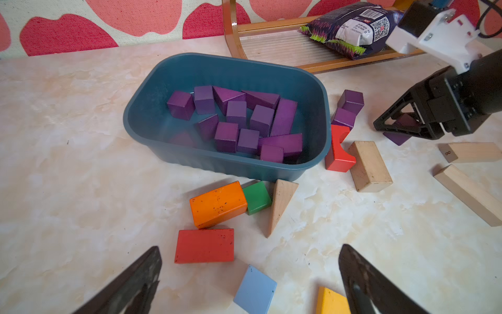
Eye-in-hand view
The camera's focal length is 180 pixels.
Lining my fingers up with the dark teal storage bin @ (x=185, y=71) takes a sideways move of 98mm to the left.
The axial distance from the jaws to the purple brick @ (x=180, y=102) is 206mm.
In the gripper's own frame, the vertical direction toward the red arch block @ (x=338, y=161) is down.
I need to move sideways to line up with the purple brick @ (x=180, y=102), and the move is 101mm to the left.
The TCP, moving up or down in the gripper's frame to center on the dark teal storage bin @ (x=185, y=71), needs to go 71mm up.
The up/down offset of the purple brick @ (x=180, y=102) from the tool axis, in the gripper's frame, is 32mm up.
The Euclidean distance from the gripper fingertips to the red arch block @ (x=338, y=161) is 185mm.
